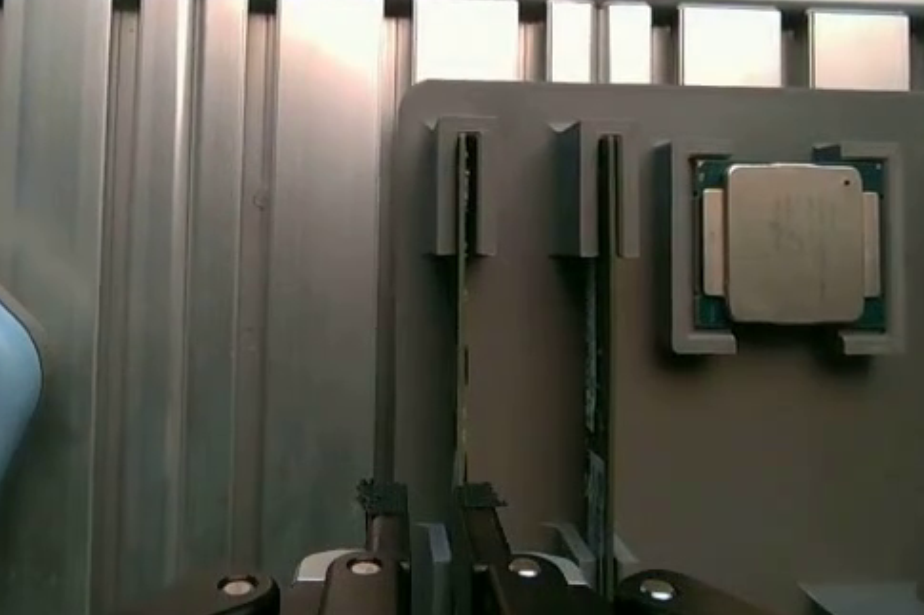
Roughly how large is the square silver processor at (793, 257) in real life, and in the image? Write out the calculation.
Physical span: about 4.3 cm
Opposite edges: (793, 164), (793, 324)
Span in the image = 324 - 164 = 160 px
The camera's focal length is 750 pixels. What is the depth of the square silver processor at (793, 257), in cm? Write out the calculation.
Depth = focal length * physical span / span in the image = 750 * 4.3 / 160 = 20.2 cm
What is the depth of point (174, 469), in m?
0.213
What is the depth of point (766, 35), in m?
0.225
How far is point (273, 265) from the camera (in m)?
0.216
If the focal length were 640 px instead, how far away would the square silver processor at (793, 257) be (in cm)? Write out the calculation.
Depth = focal length * physical span / span in the image = 640 * 4.3 / 160 = 17.2 cm
